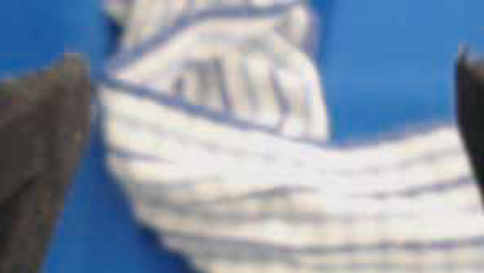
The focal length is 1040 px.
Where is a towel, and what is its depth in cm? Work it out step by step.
Position in the image: (291, 219)
Edges: (182, 258), (415, 130)
Apparent size = sqrt((415 - 182)^2 + (258 - 130)^2) = 266 px
Physical size ≈ 12.3 cm
Distance = focal length * physical size / apparent size = 1040 * 12.3 / 266 = 48.1 cm
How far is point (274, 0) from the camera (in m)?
0.518
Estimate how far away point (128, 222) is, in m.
0.491
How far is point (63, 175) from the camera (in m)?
0.158
